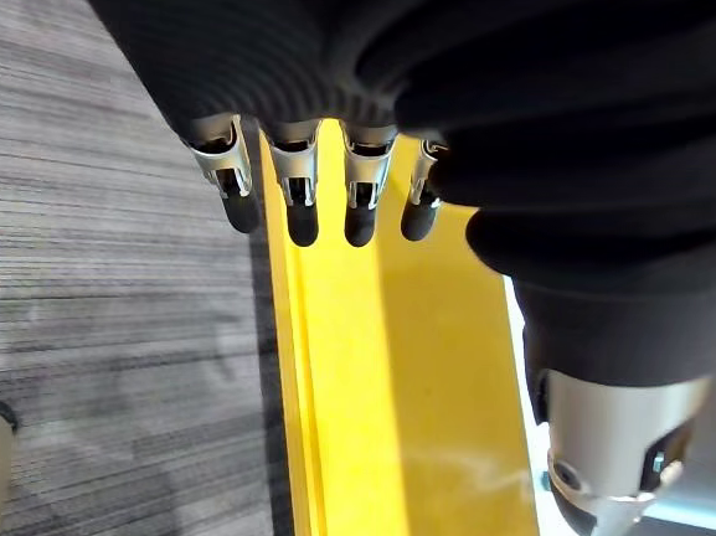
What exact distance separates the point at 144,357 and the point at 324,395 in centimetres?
27.9

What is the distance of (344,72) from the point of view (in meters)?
0.07

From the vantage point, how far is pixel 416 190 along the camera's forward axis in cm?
14.6

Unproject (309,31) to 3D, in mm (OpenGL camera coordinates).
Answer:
(-8, 38, -64)

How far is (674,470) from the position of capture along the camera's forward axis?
0.12 m

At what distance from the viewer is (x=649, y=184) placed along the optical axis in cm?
4.9

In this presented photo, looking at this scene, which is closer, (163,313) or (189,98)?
(189,98)

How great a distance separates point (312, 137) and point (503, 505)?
0.67m

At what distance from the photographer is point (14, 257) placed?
1.611 feet

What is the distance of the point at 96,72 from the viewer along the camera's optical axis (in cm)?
57.9

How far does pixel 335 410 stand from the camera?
44.5 centimetres

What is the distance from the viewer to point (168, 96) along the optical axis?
0.08 metres

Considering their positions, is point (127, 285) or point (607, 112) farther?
point (127, 285)

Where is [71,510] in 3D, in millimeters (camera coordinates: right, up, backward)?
(-352, -298, -461)

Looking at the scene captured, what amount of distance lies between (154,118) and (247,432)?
510mm

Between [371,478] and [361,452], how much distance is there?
0.04 metres

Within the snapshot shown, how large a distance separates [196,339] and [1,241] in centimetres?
25.7

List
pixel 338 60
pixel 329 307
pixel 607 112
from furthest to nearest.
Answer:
pixel 329 307
pixel 338 60
pixel 607 112

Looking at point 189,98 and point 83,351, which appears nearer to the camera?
point 189,98

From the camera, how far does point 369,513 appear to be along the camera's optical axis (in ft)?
1.45

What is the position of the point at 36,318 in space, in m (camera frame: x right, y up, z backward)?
(-0.401, -0.064, -0.489)

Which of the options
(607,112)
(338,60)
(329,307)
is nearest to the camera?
(607,112)

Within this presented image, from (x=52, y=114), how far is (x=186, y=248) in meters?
0.24
